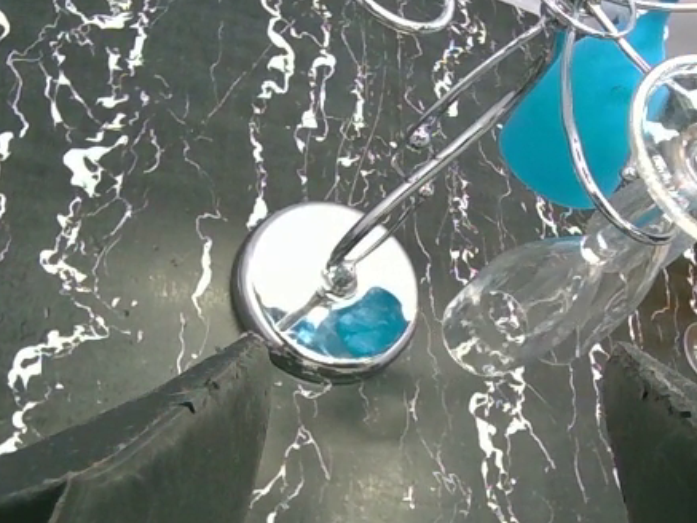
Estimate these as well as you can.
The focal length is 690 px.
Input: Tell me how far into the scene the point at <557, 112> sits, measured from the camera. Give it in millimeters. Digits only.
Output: 391
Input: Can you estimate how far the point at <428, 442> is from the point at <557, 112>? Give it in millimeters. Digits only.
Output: 264
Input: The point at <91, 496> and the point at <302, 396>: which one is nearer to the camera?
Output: point at <91, 496>
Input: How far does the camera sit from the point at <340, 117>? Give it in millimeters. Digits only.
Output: 627
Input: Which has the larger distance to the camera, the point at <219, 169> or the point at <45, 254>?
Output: point at <219, 169>
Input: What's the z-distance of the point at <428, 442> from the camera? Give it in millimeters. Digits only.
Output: 517
